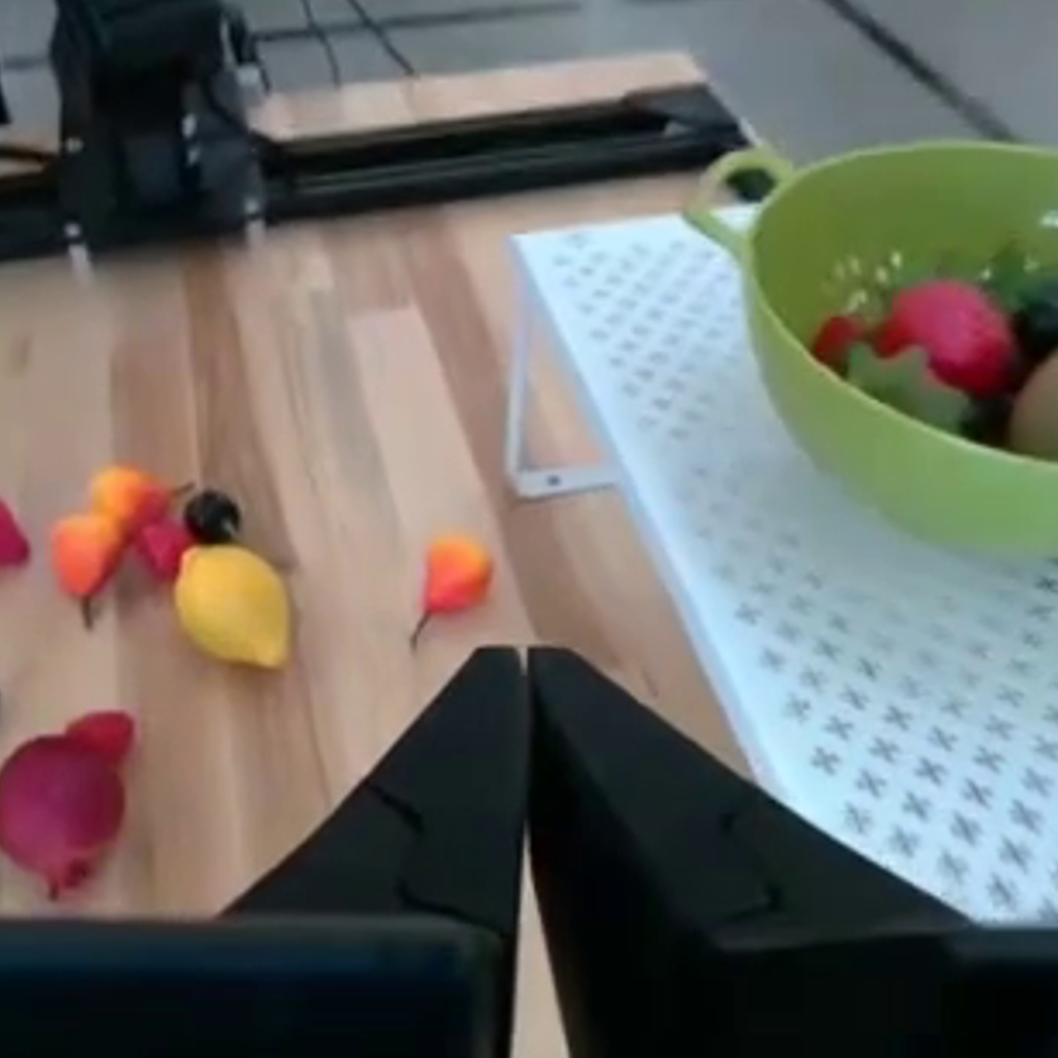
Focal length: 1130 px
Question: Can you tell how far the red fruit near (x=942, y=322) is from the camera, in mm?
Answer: About 297 mm from the camera.

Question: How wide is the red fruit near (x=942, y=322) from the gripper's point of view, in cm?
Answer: Around 3.4 cm across.

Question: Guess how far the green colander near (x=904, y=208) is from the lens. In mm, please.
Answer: Estimated at 355 mm.

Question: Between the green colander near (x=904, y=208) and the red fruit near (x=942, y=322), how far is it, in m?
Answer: Just about 0.075 m.

